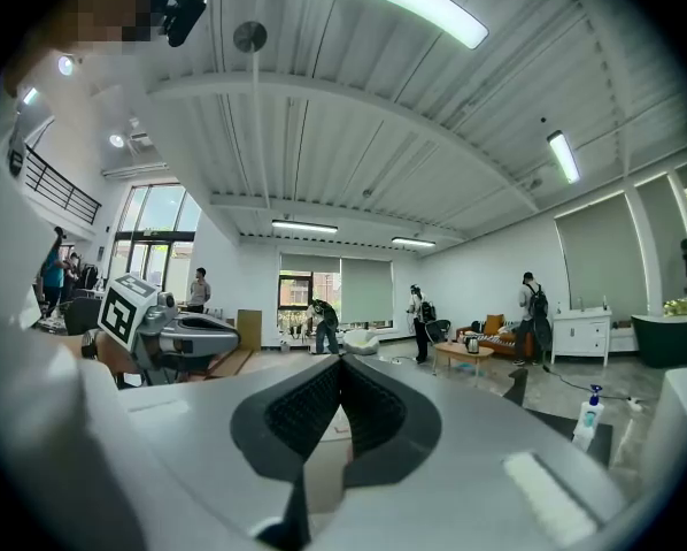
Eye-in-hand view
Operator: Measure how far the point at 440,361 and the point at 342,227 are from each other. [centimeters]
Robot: 349.9 cm
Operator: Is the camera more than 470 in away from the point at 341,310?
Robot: no
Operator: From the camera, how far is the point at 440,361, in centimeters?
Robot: 297.4 cm from the camera.
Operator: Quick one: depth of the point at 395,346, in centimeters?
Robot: Maybe 439.7 cm.
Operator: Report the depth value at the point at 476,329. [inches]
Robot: 135.9 in from the camera.
